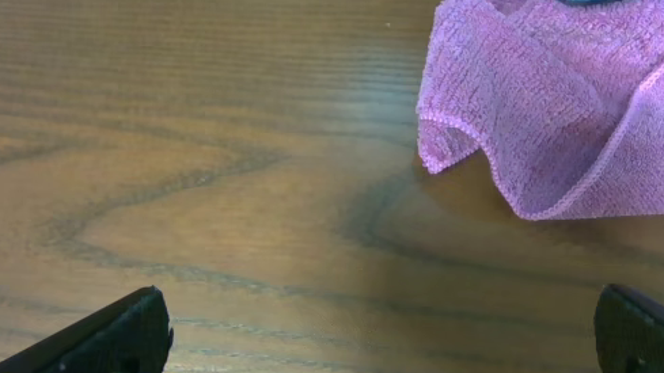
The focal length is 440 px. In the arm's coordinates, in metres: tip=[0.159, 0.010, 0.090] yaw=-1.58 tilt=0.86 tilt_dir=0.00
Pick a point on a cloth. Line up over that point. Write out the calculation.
Cloth: pixel (579, 87)
Where the gripper would land: (375, 339)
Error right in the image ≈ 0.100 m
Error up in the image ≈ 0.116 m
Image right, in the arm's axes = (cos(yaw), sin(yaw)) = (cos(-1.58), sin(-1.58)) = (-0.009, -1.000)
Image up, in the arm's axes = (-sin(yaw), cos(yaw)) = (1.000, -0.009)
Move = error right · image right + error up · image up = 0.100 · (-0.009, -1.000) + 0.116 · (1.000, -0.009) = (0.115, -0.101) m
Goal = tip + move = (0.159, 0.010) + (0.115, -0.101) = (0.274, -0.091) m
Distance to move = √(0.115² + (-0.101)²) = 0.153 m
Lined up to begin with (within 0.02 m)? 0.153 ≥ 0.02, so no
